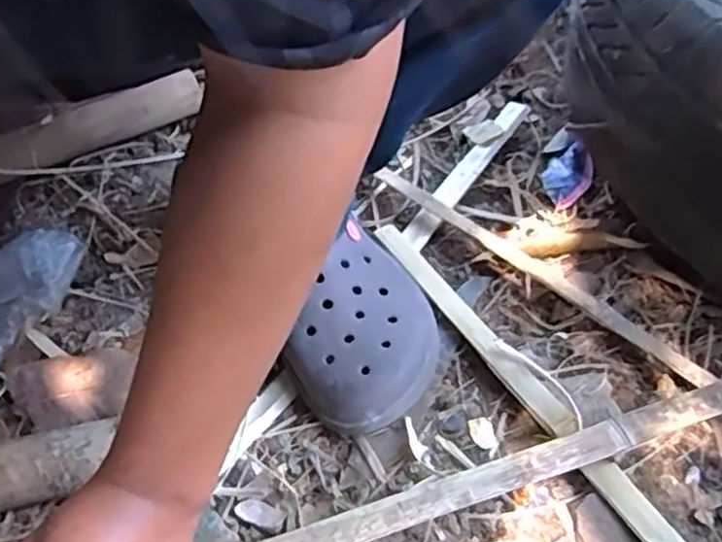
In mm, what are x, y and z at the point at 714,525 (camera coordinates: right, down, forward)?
(234, 169, 459)

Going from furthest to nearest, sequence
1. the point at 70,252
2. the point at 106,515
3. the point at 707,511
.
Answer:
the point at 70,252 → the point at 707,511 → the point at 106,515

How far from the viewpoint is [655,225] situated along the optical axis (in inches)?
22.43

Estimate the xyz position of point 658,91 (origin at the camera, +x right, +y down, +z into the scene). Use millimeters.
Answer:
(196, -115, 502)

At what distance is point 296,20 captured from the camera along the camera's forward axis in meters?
0.242

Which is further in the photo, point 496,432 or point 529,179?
point 529,179

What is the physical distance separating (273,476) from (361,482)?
61 mm

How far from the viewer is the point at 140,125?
2.244ft

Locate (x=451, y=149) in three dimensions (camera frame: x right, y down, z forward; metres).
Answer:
(0.082, -0.106, 0.680)

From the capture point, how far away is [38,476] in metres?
0.441

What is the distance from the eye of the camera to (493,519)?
46.2 centimetres

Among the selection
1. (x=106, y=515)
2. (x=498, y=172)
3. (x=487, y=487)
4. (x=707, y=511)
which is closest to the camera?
(x=106, y=515)

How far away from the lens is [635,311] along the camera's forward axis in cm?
55.7

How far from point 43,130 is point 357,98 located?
1.538 ft

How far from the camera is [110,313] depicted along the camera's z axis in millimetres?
575

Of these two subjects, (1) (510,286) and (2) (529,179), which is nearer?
(1) (510,286)

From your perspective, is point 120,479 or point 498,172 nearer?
point 120,479

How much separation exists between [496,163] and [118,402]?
0.376 metres

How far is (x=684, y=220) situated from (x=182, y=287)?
0.378 m

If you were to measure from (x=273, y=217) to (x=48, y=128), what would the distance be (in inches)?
17.63

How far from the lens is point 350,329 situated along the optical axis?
49.5 cm

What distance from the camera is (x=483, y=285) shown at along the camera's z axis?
1.900ft
